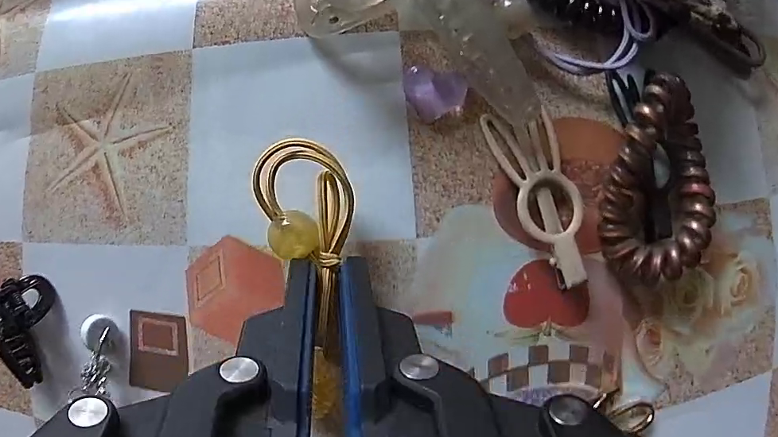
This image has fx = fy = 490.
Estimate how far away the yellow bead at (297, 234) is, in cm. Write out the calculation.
Actual size ≈ 1.4 cm
Opposite edges: (267, 238), (319, 232)
Size in the image = √((319 − 267)² + (238 − 232)²) = 52 px
Distance = focal length × actual size ÷ size in the image = 490 × 1.4 ÷ 52 = 13.2 cm
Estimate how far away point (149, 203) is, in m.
0.144
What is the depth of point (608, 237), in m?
0.119
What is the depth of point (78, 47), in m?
0.160
